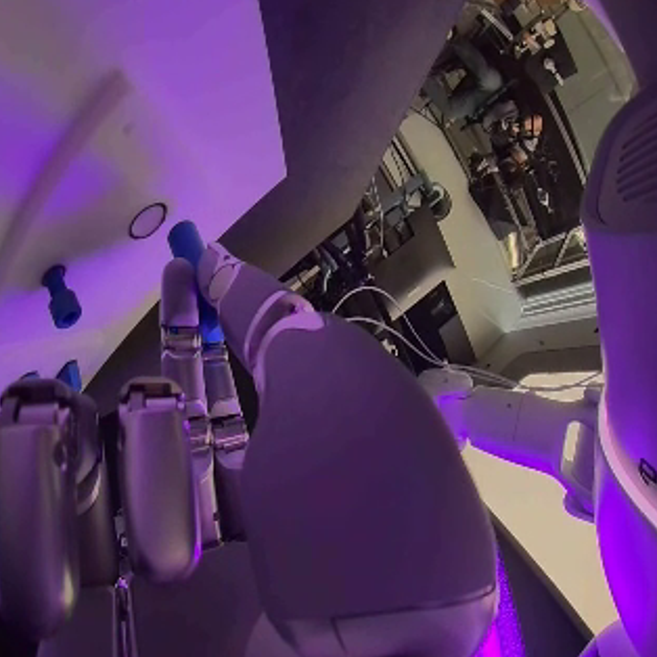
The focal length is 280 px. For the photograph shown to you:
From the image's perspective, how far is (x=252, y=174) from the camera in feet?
0.584

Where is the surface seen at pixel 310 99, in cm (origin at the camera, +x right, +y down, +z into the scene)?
(-0.6, -11.5, 15.8)

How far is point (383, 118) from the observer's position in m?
0.268

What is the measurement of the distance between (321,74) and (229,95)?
0.066 meters

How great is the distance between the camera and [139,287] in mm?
162

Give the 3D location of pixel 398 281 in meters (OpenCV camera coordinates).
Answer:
(0.386, -0.209, 1.544)

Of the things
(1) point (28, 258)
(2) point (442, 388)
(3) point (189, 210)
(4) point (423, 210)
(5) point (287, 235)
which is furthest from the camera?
(4) point (423, 210)

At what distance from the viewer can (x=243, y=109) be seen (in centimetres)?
11.9

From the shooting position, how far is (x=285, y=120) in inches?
6.18

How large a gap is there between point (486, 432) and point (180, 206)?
0.473 metres

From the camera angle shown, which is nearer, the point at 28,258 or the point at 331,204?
the point at 28,258

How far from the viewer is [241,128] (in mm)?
130

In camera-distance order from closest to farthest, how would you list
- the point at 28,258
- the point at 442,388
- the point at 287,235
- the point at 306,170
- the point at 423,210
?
the point at 28,258
the point at 306,170
the point at 287,235
the point at 442,388
the point at 423,210

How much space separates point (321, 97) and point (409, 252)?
4.749 feet

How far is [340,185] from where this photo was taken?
14.60 inches

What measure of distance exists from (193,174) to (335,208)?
36.8cm

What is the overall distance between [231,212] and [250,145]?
5.8cm

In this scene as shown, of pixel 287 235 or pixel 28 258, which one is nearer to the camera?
pixel 28 258

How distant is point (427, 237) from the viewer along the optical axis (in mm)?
1515

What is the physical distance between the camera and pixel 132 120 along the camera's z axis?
72mm

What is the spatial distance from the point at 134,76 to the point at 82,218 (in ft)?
0.160

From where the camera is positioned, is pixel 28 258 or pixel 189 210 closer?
pixel 28 258

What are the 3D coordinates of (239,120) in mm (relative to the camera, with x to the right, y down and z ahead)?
(-40, -85, 124)
